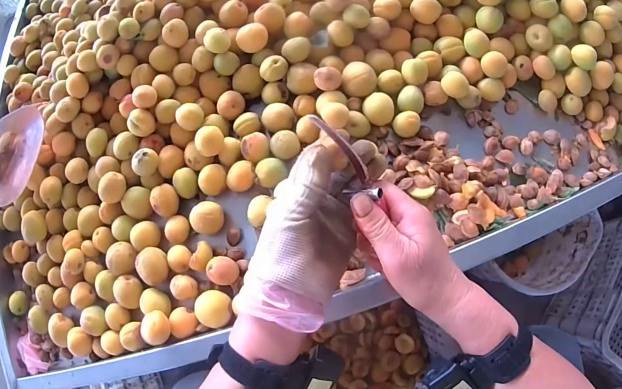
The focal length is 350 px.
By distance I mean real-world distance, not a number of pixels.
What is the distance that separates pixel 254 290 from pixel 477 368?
202 millimetres

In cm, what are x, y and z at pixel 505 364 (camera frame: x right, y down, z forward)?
(15.9, 13.9, 23.4)

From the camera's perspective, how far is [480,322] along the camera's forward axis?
245mm

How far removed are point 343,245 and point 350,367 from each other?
524 millimetres

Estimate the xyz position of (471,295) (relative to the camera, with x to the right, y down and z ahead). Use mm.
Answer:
(129, 81, 255)

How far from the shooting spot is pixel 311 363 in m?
0.277

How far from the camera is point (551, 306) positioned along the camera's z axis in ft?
2.341

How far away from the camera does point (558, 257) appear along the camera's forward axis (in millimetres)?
608

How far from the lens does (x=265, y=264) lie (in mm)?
265

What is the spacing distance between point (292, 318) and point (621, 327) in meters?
1.058

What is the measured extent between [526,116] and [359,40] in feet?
0.896

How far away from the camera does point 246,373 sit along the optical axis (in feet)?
0.818

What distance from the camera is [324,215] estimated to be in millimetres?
295

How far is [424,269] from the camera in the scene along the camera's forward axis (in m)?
0.250

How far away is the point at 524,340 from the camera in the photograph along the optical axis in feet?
0.789

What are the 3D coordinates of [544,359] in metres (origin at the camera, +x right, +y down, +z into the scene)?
(0.202, 0.142, 0.231)
